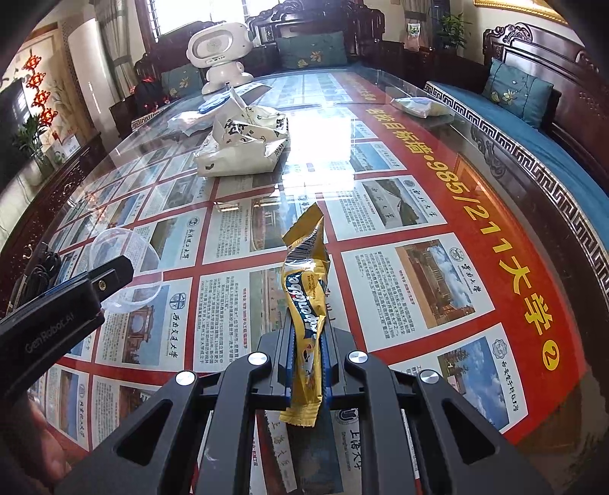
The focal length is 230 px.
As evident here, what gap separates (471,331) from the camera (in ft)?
0.376

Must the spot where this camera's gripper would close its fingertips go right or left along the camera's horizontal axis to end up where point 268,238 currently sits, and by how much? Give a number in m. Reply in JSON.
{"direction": "left", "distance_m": 0.028}

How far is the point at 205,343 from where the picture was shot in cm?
13.2

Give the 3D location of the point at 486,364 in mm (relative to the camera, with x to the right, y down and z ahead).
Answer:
(114, 67, 99)

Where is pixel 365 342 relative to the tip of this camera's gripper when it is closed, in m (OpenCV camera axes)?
(0.034, 0.013, -0.006)

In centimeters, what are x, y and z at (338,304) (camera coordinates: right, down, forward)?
(2.2, 3.0, 14.1)

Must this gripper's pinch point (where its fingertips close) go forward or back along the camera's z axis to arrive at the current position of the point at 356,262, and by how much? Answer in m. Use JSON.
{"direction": "forward", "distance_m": 0.029}

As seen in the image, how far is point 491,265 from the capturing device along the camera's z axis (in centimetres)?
14.0

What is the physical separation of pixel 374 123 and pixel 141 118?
1.810 metres

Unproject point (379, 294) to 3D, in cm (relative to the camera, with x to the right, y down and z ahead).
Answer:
(4.8, 2.4, 14.1)

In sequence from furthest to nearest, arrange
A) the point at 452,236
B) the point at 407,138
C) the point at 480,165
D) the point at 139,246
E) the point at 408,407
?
the point at 407,138, the point at 480,165, the point at 139,246, the point at 452,236, the point at 408,407

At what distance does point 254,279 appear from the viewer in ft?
0.521

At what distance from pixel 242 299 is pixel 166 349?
0.216 ft

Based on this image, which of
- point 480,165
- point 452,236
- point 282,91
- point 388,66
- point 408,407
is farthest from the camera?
point 388,66

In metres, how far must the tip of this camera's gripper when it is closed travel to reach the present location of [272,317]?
0.023

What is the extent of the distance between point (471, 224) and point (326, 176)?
148 millimetres

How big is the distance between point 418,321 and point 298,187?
0.159m

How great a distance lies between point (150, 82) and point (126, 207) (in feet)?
6.219

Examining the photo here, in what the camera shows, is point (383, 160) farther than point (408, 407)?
Yes

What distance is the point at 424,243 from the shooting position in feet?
0.528

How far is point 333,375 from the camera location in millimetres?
74

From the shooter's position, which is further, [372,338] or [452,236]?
[452,236]

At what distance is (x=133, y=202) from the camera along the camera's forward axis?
254 millimetres

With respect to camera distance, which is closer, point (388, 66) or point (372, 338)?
point (372, 338)

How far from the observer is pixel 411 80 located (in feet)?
3.433

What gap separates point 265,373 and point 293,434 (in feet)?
0.185

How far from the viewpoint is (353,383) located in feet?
0.231
